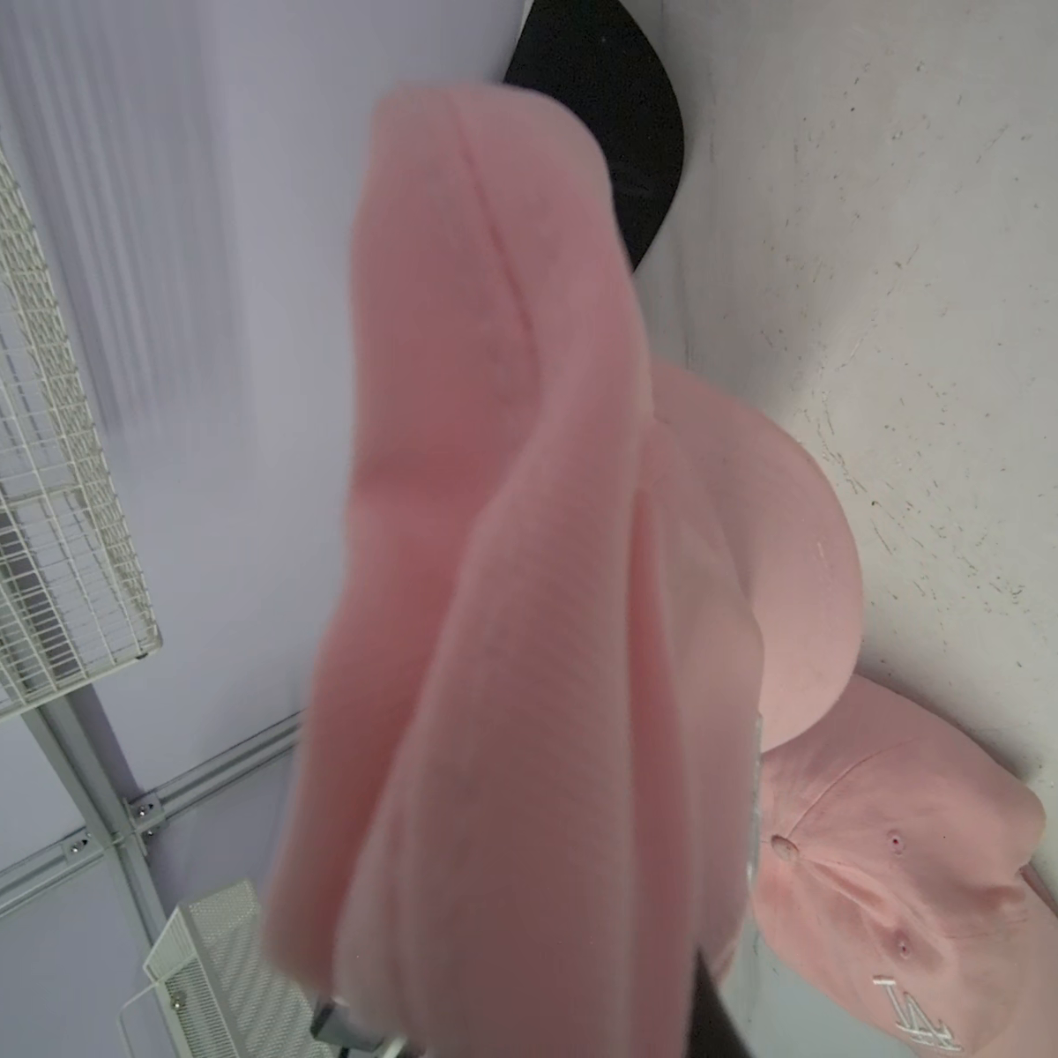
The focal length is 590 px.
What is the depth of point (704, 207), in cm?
37.0
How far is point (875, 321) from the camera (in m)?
0.32
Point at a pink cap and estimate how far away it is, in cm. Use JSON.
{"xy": [905, 912], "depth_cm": 29.6}
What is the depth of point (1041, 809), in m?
0.31
